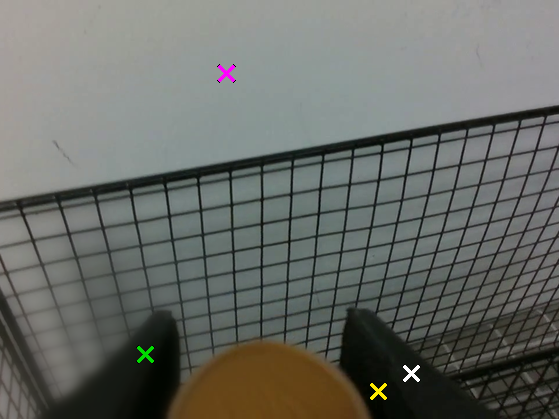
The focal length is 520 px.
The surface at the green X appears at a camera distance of 0.09 metres.
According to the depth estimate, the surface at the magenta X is 0.25 metres from the camera.
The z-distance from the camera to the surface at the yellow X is 0.09 metres.
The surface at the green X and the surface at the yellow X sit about 0.04 metres from each other.
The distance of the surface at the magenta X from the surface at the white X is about 0.19 metres.
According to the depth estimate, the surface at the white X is 0.09 metres from the camera.
